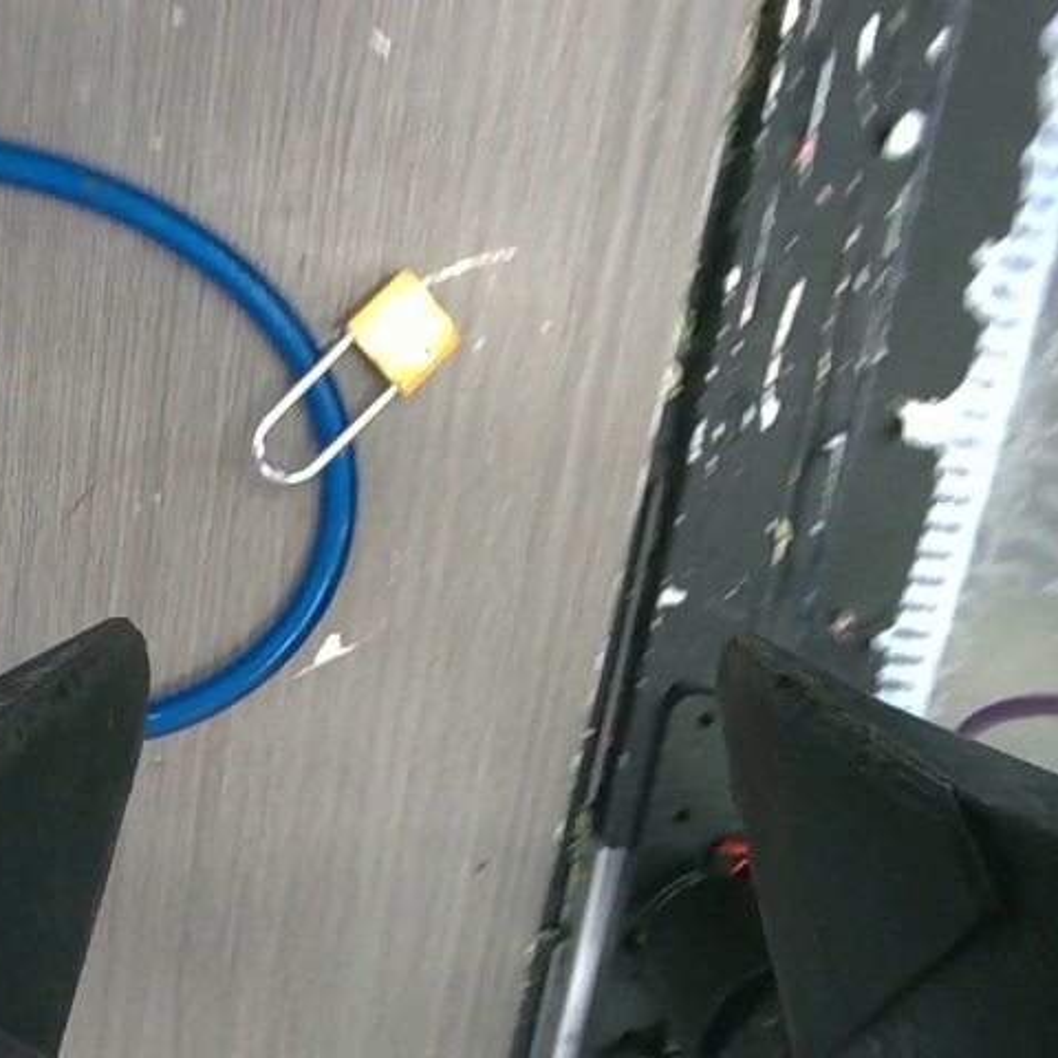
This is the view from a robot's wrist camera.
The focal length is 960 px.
To grasp the small brass padlock at (406, 336), the gripper must open about 0.025 meters.
Physically, the small brass padlock at (406, 336) is about 0.077 meters in length.
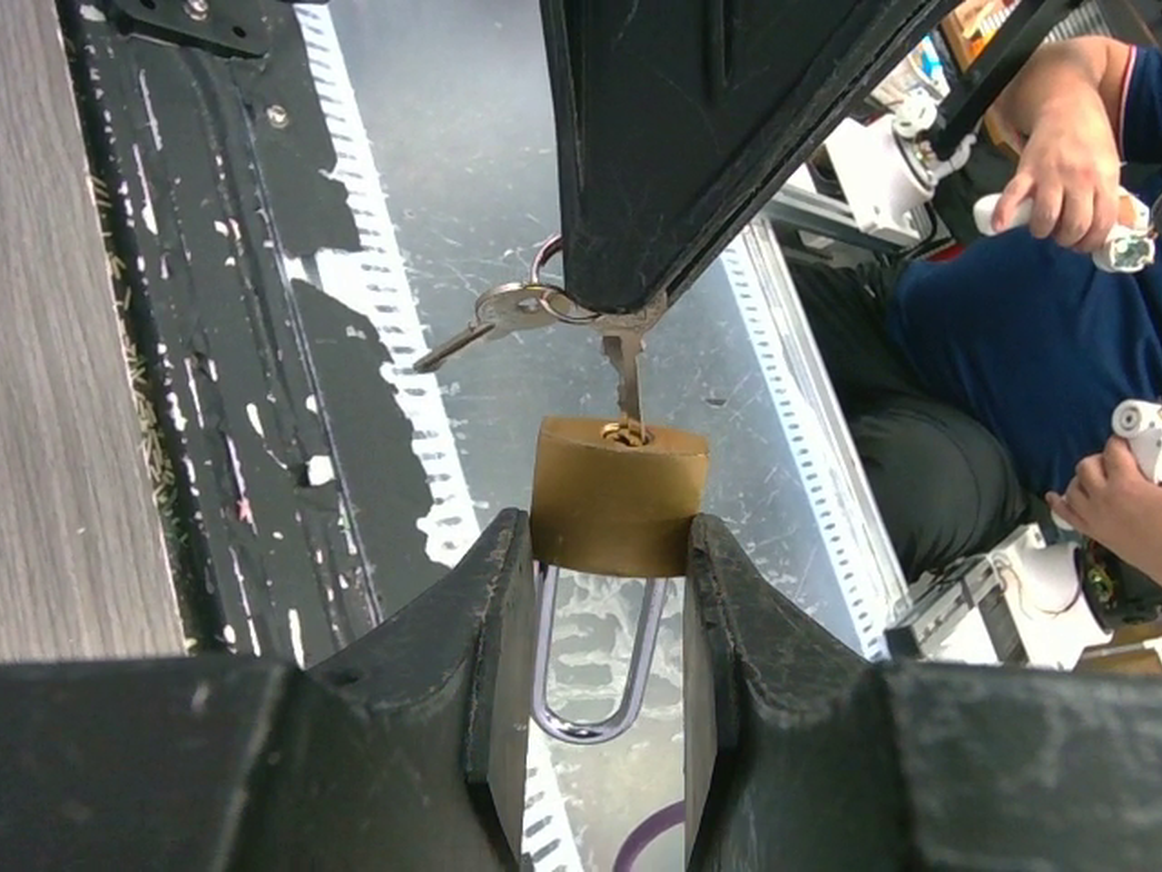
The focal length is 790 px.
To grasp the brass padlock at (616, 482), the gripper must open about 0.030 meters.
